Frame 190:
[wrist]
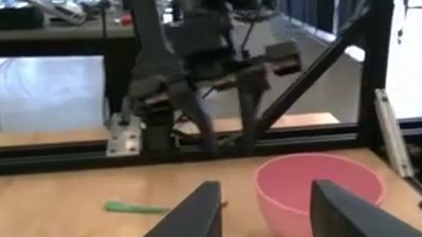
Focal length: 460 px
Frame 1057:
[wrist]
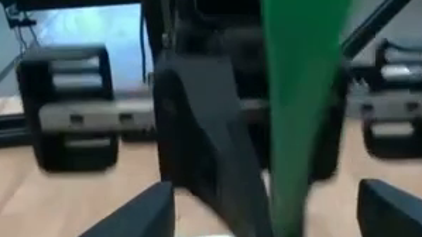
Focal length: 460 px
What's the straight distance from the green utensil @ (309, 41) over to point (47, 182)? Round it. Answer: 56 centimetres
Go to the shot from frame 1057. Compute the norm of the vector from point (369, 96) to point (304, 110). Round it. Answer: 12 centimetres
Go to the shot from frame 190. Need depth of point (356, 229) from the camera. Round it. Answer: 8 centimetres
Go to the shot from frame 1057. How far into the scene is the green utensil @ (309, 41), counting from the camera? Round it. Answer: 8 centimetres
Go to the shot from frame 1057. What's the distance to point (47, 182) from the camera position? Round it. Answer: 58 centimetres
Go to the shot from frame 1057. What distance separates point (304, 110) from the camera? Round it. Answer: 9 centimetres
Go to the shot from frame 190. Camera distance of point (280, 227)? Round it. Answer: 51 centimetres
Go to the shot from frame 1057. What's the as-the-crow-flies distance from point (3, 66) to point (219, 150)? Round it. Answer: 388 centimetres
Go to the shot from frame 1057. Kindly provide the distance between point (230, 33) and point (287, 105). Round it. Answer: 11 centimetres
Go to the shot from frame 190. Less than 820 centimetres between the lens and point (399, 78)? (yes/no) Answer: yes
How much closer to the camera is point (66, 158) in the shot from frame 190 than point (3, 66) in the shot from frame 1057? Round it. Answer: 291 centimetres
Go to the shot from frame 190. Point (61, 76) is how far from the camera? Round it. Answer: 406 centimetres
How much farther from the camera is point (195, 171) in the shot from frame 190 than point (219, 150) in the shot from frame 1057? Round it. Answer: 57 centimetres
